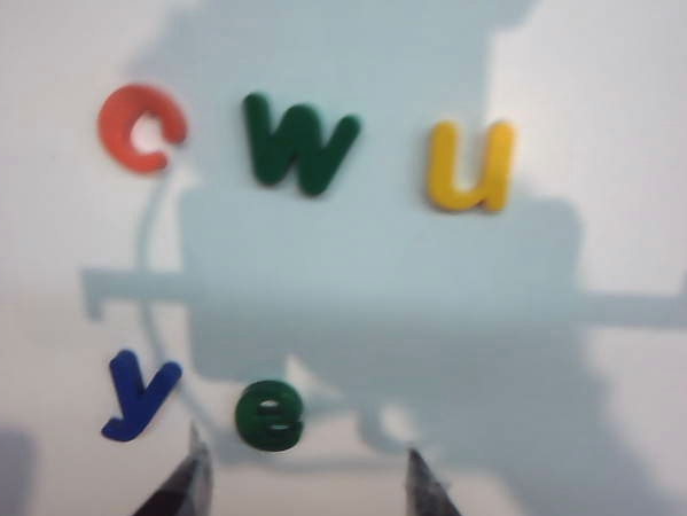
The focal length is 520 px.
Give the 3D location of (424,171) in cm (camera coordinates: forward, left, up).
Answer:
(14.5, -2.3, 2.4)

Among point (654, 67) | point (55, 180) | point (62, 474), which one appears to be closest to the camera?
point (654, 67)

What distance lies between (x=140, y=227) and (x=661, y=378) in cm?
16.4

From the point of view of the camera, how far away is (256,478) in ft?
0.606

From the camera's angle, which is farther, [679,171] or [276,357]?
[276,357]

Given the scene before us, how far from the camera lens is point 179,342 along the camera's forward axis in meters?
0.172

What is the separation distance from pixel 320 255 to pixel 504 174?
0.188 ft

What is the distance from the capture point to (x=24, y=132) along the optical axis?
155mm

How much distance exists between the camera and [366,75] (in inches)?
5.49

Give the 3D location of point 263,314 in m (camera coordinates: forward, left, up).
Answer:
(0.165, 0.025, -0.018)

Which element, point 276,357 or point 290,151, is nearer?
point 290,151

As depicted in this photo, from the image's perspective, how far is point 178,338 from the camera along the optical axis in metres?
0.171

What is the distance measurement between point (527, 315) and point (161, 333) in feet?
0.378

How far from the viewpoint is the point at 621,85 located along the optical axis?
0.133 metres

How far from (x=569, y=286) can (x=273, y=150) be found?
93mm

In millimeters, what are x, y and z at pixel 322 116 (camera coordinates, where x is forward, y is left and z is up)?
(144, 6, 39)

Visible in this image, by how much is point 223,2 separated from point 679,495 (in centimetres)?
20.4

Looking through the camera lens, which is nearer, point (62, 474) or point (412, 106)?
point (412, 106)

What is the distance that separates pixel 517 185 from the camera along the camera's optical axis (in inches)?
5.66

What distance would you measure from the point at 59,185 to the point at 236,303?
0.208 ft

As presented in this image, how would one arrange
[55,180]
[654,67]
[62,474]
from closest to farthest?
[654,67] < [55,180] < [62,474]

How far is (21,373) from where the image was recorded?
0.182 meters

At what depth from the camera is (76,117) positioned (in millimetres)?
152
